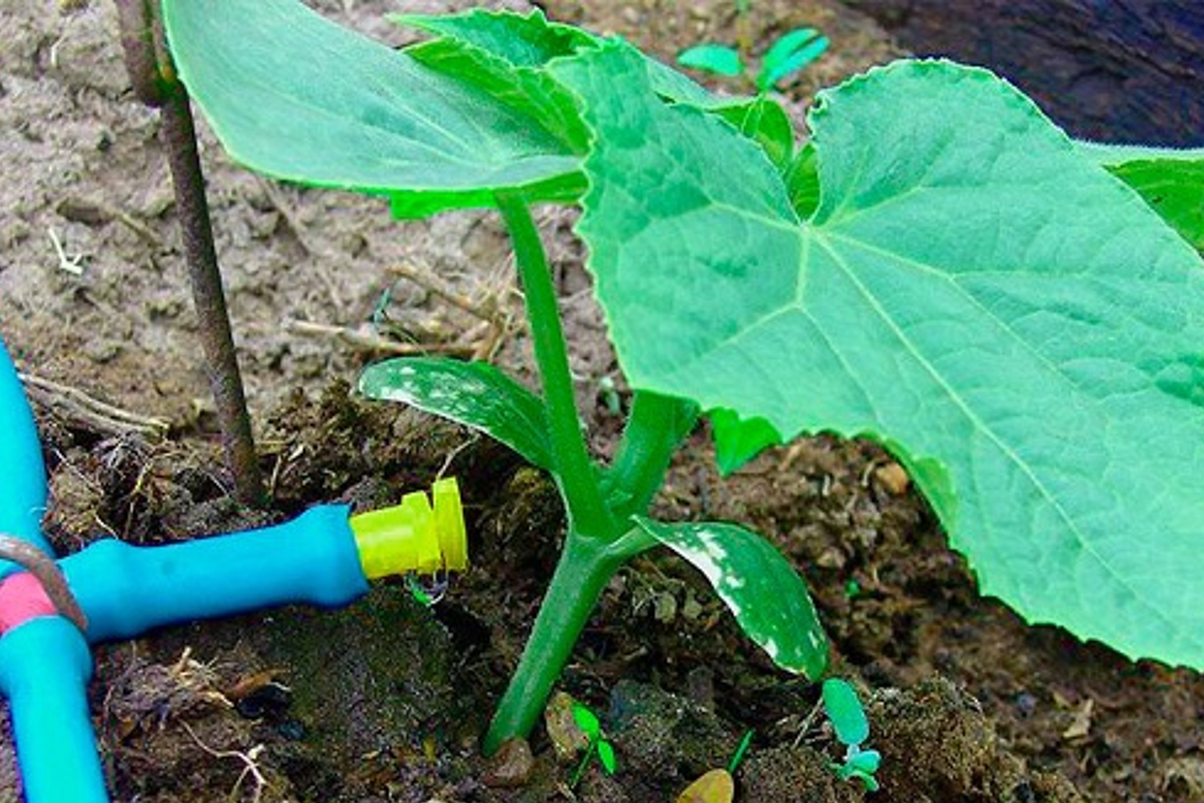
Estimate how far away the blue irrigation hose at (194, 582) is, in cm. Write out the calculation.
Opposite edges: (74, 596), (359, 551)
Actual span: about 4.9 cm
Apparent span = sqrt((359 - 74)^2 + (596 - 551)^2) = 289 px
Focal length: about 1950 px
Depth = focal length * actual span / apparent span = 1950 * 4.9 / 289 = 33.1 cm
